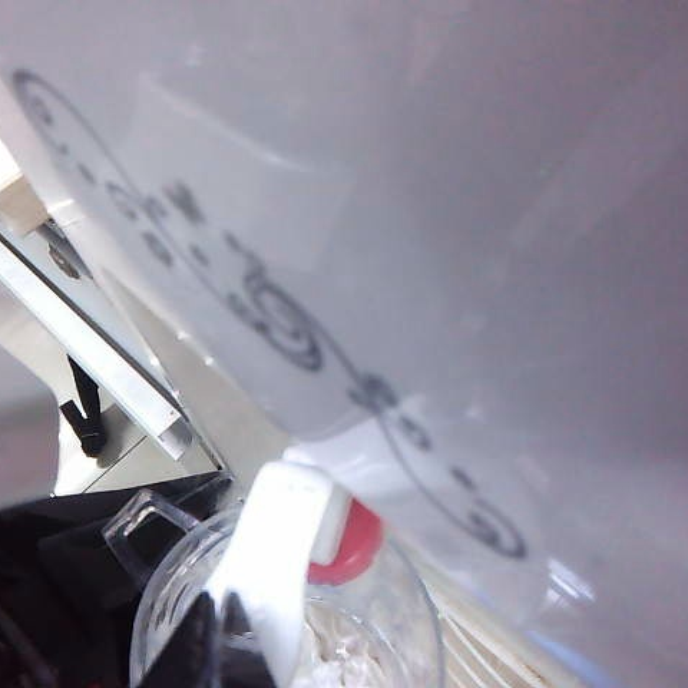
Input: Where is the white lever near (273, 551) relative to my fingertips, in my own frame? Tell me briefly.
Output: You'd move 0.3 in to the right, 0.0 in up and 0.3 in forward.
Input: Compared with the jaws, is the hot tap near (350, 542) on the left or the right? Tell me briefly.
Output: Right!
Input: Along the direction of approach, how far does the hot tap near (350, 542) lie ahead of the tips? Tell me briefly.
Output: Close to 1.1 in.
